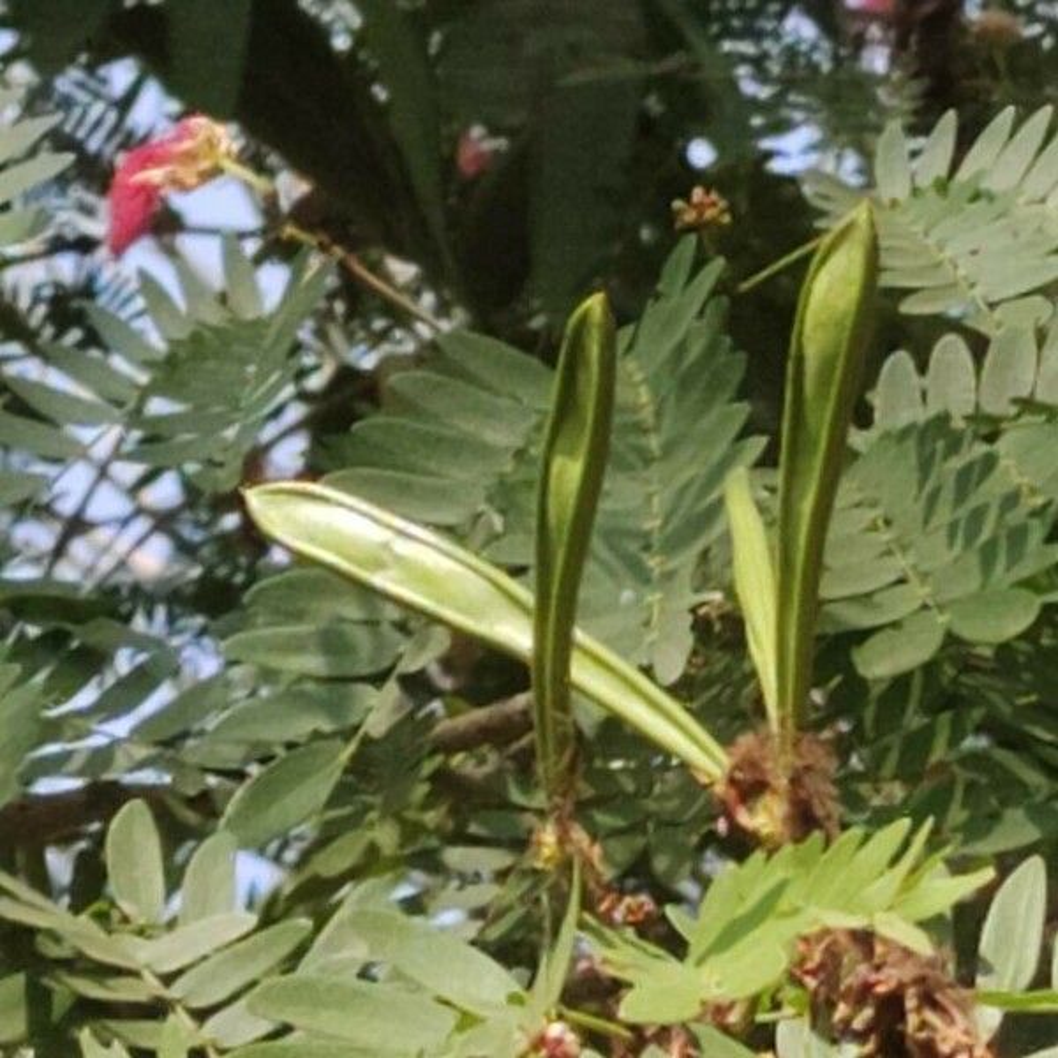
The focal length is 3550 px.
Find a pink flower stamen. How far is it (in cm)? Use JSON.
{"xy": [163, 175], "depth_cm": 75.0}
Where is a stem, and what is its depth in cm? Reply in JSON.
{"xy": [330, 247], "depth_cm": 72.9}
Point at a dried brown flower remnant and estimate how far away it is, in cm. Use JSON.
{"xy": [887, 997], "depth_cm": 50.3}
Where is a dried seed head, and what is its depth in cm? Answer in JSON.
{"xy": [778, 790], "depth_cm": 54.2}
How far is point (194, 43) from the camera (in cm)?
70.6
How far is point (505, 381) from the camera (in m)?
0.663
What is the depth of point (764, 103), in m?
0.750
